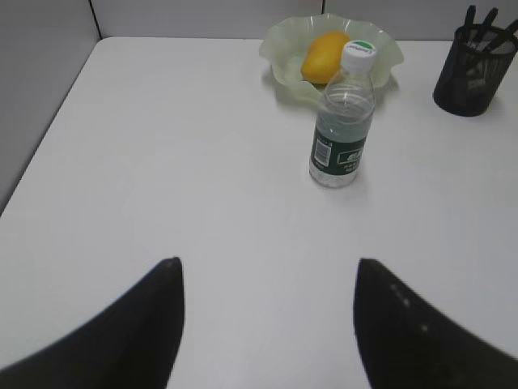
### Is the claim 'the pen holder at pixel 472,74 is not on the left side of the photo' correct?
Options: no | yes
yes

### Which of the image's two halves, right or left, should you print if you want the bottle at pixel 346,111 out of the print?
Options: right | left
left

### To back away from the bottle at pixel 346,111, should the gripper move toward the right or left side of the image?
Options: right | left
left

